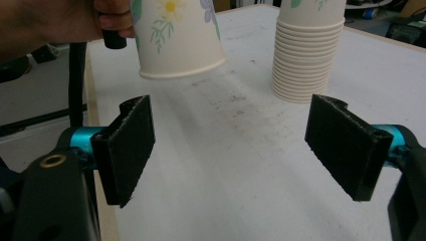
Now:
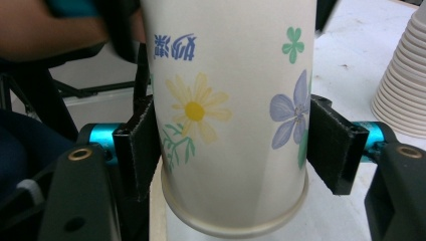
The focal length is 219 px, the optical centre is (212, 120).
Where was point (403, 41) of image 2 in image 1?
[277, 36]
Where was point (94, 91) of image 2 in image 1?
[21, 126]
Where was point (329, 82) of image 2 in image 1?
[241, 75]
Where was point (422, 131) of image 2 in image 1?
[303, 98]
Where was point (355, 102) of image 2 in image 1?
[260, 86]
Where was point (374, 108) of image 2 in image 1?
[273, 88]
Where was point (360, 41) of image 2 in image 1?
[263, 42]
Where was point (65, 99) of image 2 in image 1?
out of view
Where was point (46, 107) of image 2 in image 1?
out of view
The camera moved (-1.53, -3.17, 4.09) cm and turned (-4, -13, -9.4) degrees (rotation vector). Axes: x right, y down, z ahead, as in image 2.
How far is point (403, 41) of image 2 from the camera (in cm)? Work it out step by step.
In image 1: (277, 36)
Lens distortion: small
With the camera's turn undone = (277, 36) rotated by (4, 13, 9.4) degrees = (356, 25)
Parallax in x = 356 − 403 = -47 px
Pixels from centre = 356 − 212 = 144 px
Depth = (focal length × move right − pixels from centre × move ahead) / parallax = (219 × (-1.53) − 144 × 4.09) / (-47) = (-335.07 − 588.96) / (-47) = -924.03 / (-47) = 19.7 cm
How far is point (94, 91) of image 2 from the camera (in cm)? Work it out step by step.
In image 1: (21, 126)
Lens distortion: small
With the camera's turn undone = (21, 126) rotated by (4, 13, 9.4) degrees = (97, 88)
Parallax in x = 97 − 94 = 3 px, too small to triangulate
Depth ≈ 144.1 cm
